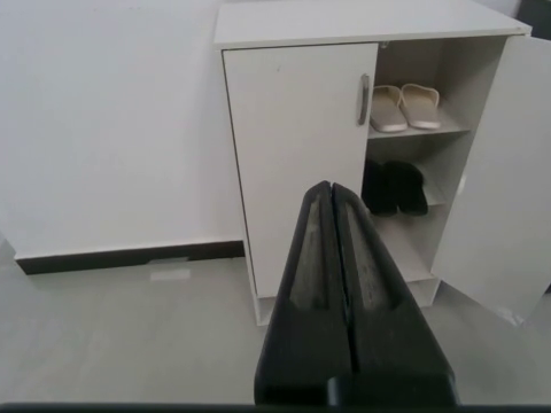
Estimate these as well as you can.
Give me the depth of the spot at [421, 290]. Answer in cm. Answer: 100.0 centimetres or so.
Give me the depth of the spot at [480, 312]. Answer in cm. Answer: 99.9 centimetres or so.
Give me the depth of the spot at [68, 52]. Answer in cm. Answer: 78.5 centimetres or so.
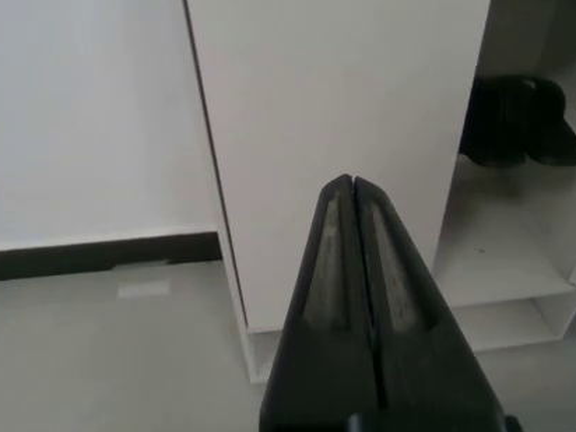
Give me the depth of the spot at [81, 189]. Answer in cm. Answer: 74.0 centimetres or so.
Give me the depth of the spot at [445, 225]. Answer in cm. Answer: 71.3 centimetres or so.
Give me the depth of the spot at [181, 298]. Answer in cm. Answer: 79.9 centimetres or so.
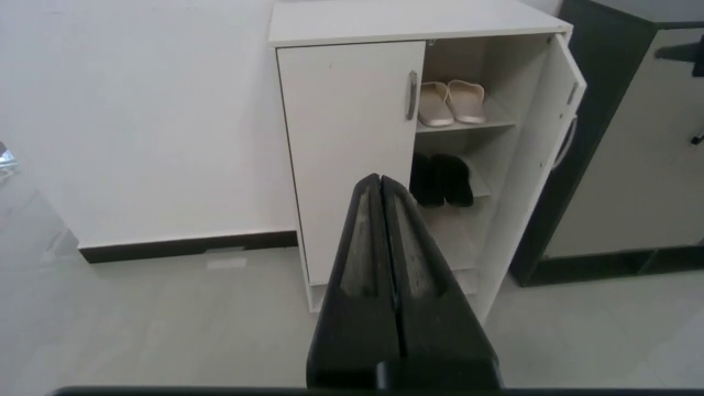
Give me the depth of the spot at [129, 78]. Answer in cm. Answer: 78.4 centimetres or so.
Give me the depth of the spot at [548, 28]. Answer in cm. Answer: 58.7 centimetres or so.
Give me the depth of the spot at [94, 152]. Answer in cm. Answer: 88.5 centimetres or so.
